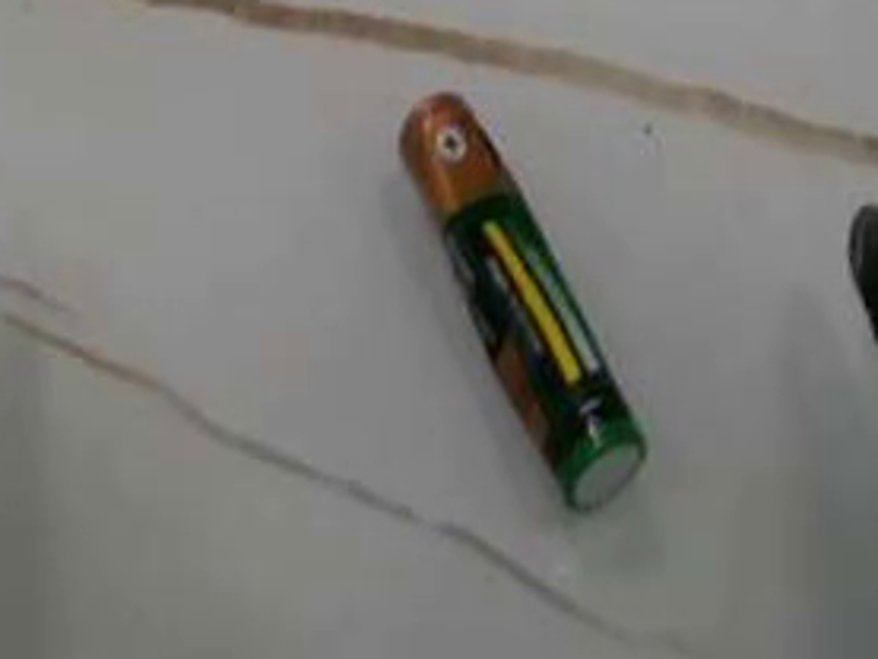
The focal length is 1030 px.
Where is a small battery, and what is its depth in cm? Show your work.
Position in the image: (527, 302)
Opposite edges: (472, 322), (563, 276)
Apparent size = √((563 - 472)² + (322 - 276)²) = 102 px
True size ≈ 1.1 cm
Distance = focal length · true size / apparent size = 1030 · 1.1 / 102 = 11.1 cm
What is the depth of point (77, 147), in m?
0.144
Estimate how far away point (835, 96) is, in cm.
14.3
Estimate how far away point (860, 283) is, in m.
0.117
